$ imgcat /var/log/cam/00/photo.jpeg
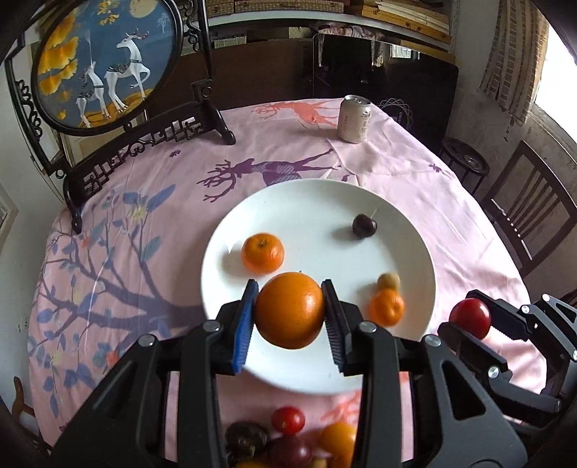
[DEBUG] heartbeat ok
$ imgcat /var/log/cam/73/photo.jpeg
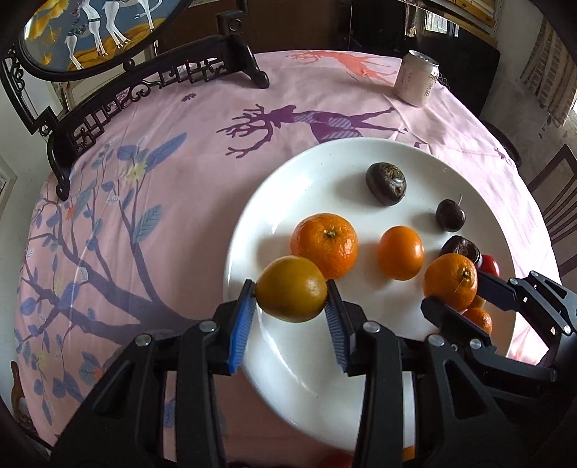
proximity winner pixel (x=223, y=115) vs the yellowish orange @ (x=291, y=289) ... The yellowish orange @ (x=291, y=289)
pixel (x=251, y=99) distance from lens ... 27.5 cm
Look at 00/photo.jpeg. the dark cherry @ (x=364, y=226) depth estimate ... 25.5 cm
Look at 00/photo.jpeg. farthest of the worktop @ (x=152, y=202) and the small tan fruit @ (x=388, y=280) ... The worktop
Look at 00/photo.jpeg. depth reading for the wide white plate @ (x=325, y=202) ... 29.4 cm
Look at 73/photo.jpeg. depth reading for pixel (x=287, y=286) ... 10.0 cm
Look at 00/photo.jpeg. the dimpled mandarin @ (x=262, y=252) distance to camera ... 22.1 cm
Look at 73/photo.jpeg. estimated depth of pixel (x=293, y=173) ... 17.0 cm
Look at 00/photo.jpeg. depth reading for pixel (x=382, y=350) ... 6.3 cm
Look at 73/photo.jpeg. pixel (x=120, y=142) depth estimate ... 24.5 cm
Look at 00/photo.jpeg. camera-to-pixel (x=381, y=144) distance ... 41.7 cm
